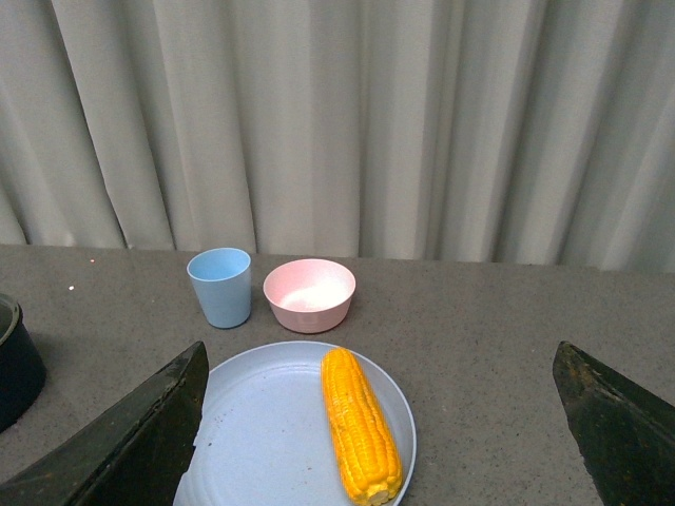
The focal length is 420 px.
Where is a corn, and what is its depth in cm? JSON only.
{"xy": [366, 453], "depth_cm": 33.4}
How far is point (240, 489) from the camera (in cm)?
35.4
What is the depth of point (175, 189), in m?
0.671
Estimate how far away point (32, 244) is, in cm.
76.3
